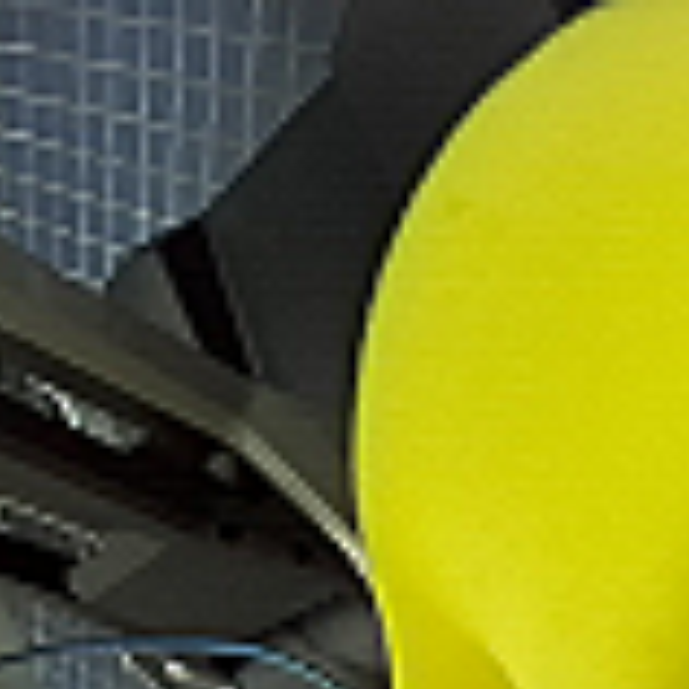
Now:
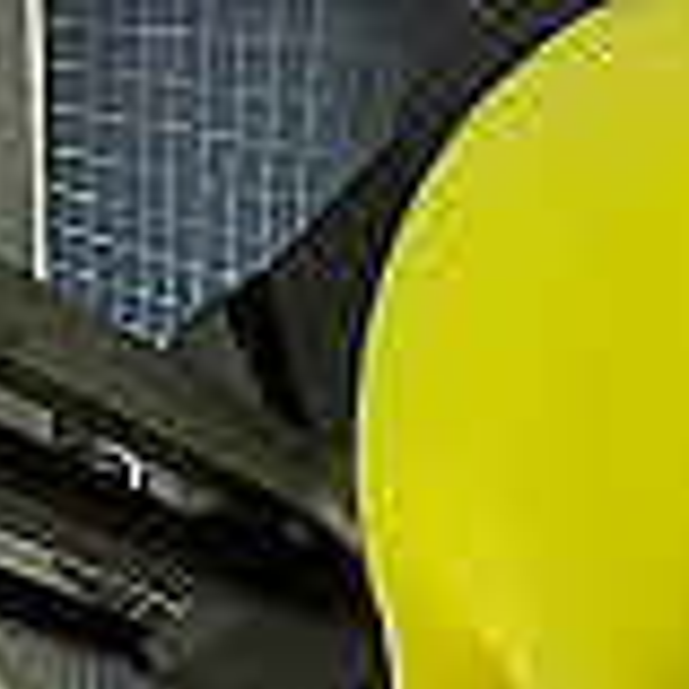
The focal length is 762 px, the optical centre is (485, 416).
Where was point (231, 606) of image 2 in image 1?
[150, 536]
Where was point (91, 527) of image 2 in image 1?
[10, 457]
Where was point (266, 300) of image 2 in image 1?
[204, 249]
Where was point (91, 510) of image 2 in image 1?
[11, 441]
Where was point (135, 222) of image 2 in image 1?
[73, 163]
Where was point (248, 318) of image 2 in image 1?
[184, 260]
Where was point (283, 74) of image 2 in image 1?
[224, 11]
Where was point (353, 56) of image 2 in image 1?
out of view
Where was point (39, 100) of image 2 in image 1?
out of view
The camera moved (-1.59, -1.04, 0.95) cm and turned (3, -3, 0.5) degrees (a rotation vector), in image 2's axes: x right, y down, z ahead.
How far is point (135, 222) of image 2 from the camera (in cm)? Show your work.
Match in image 1: (73, 163)
Lens distortion: small
With the camera's turn undone = (73, 163) rotated by (-3, 3, -0.5) degrees = (127, 216)
Parallax in x = 127 - 135 = -8 px, too small to triangulate
Estimated depth: about 97.7 cm
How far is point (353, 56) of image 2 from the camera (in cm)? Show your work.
Match in image 1: out of view, so can't triangulate
Estimated depth: about 75.5 cm
